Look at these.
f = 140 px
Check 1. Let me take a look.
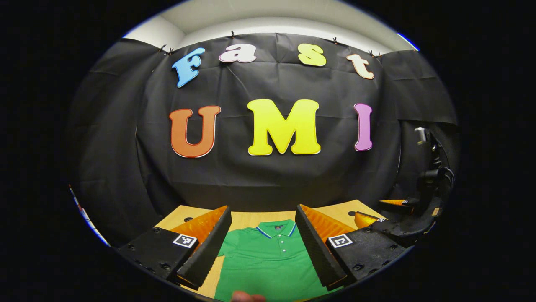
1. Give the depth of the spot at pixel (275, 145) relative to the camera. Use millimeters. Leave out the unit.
615
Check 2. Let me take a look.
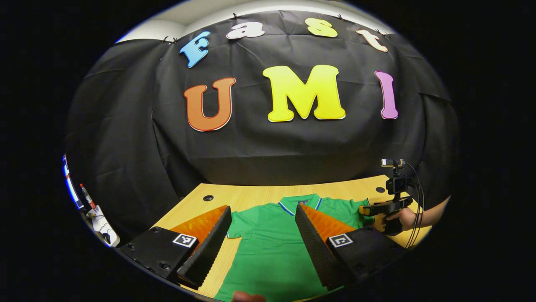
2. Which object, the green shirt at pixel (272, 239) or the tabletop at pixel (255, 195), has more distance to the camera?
tabletop
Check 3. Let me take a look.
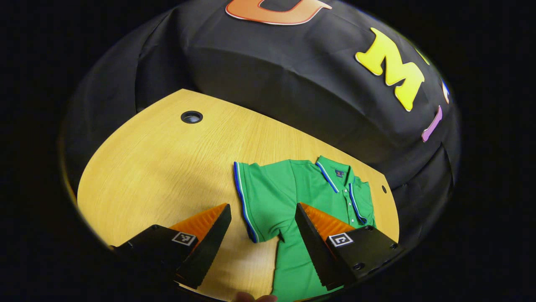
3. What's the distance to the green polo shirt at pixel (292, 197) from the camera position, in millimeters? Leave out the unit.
234
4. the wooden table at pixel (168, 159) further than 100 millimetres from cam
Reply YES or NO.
YES
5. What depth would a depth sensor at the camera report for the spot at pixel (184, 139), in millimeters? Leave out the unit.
216
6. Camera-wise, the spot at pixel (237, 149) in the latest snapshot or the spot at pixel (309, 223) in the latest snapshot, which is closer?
spot at pixel (309, 223) in the latest snapshot
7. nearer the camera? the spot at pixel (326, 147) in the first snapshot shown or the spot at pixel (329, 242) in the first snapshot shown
spot at pixel (329, 242) in the first snapshot shown
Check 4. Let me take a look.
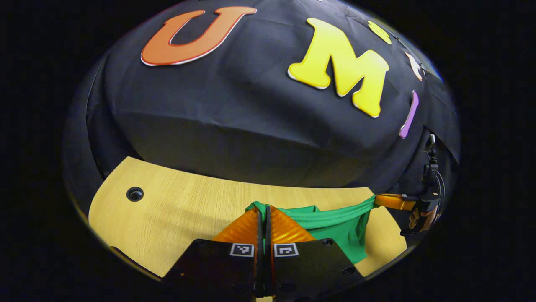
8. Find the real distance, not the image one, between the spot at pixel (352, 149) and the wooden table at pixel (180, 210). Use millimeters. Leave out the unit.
516
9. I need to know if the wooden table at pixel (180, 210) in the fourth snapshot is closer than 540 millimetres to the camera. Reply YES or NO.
YES
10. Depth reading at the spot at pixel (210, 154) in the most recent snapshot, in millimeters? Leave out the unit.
318
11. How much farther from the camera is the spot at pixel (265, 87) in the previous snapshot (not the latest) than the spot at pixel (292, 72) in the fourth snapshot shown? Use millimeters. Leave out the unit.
86
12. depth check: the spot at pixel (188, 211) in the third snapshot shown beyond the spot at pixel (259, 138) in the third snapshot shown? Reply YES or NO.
NO
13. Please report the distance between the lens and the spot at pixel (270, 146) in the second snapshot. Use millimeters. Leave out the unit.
591
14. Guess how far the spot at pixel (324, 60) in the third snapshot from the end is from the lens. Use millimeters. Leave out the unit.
441
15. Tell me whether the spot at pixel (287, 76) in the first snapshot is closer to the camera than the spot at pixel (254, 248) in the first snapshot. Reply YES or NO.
NO
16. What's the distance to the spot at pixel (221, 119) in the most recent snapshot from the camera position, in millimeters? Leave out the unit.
277
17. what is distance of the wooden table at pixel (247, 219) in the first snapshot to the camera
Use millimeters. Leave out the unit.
570
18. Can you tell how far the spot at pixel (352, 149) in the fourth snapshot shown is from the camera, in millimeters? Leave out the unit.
371
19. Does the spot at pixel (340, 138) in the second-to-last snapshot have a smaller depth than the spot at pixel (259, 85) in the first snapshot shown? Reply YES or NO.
YES
